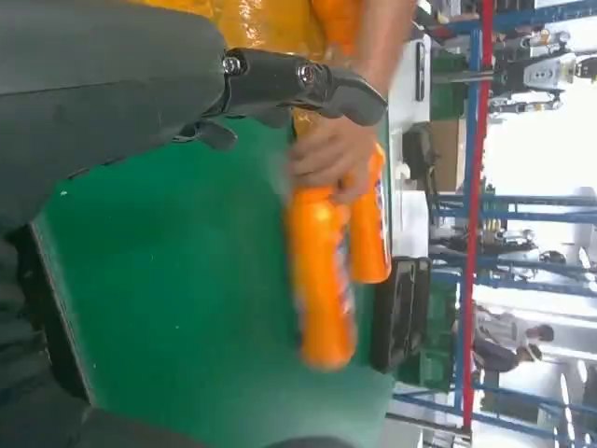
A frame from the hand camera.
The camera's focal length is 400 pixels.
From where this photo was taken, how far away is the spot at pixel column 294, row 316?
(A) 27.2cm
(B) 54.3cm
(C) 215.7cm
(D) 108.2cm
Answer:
B
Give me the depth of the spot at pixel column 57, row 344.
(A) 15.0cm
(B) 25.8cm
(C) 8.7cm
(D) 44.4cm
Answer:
B
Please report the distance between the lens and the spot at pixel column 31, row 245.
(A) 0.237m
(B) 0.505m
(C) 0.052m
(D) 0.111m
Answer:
A
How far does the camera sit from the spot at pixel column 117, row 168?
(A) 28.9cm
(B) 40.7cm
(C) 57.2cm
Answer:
A
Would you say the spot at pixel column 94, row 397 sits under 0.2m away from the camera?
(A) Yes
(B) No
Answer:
B
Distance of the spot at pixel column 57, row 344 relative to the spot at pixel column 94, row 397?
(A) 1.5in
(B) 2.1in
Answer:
B
